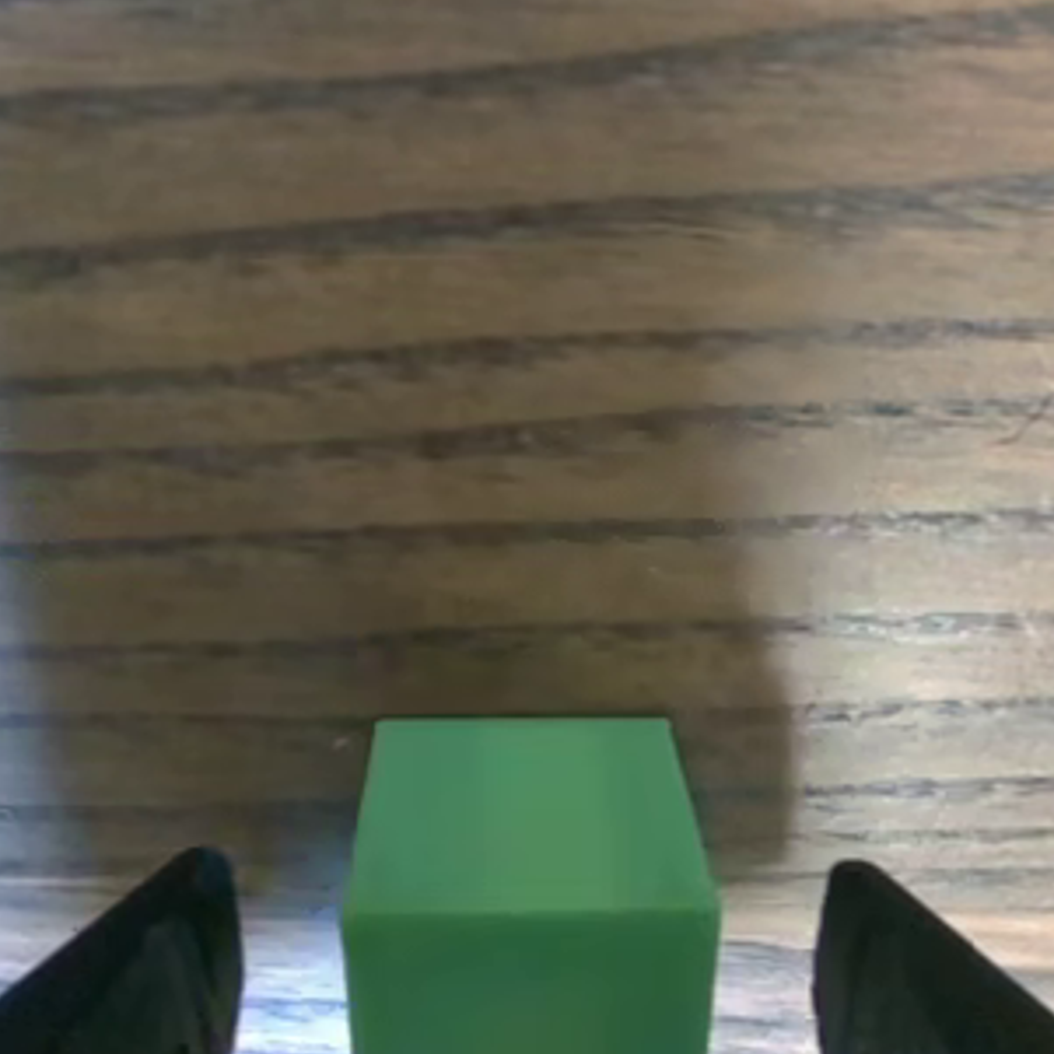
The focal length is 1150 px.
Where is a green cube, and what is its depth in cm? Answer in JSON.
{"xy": [530, 926], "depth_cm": 7.7}
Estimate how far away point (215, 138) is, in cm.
8.4
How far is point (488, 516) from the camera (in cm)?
9.5
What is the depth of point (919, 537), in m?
0.097
